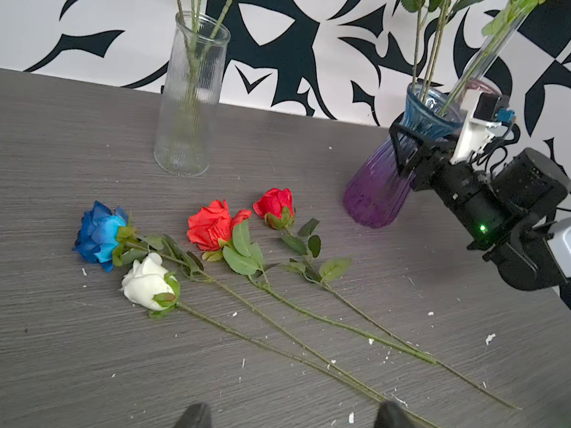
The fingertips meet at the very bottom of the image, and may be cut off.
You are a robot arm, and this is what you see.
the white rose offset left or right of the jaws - 6.0 inches to the left.
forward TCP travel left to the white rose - 9.4 inches.
